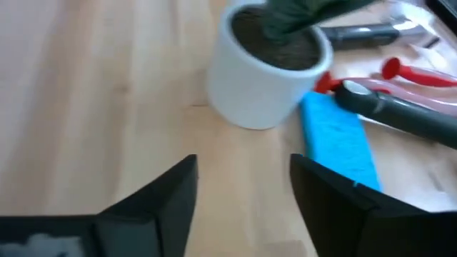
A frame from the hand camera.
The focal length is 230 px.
> Comparing closeness to the camera, which of these claims is a mistake: the plant is nearer or the blue sponge is nearer?
A: the plant is nearer
B: the blue sponge is nearer
B: the blue sponge is nearer
> If depth is the z coordinate along the optical axis, pointing away from the lens, is the depth of the blue sponge higher than that of the plant?
A: yes
B: no
A: yes
> If this photo were flipped top-to-bottom, on which side of centre would the blue sponge be: right or left?
A: right
B: left
A: right
